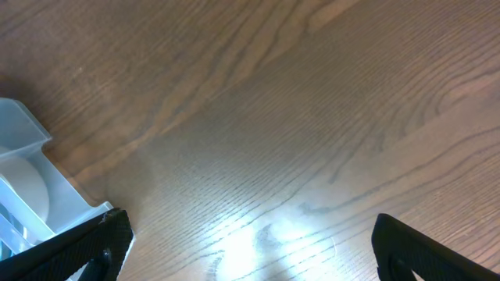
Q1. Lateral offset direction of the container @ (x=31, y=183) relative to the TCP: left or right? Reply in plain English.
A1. left

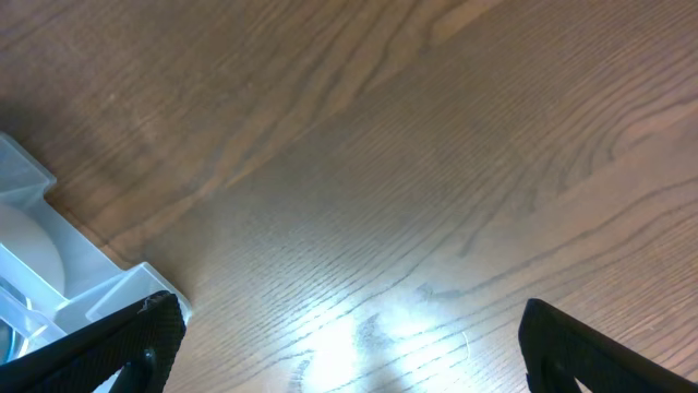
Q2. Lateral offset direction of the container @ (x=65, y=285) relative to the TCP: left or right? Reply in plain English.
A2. left

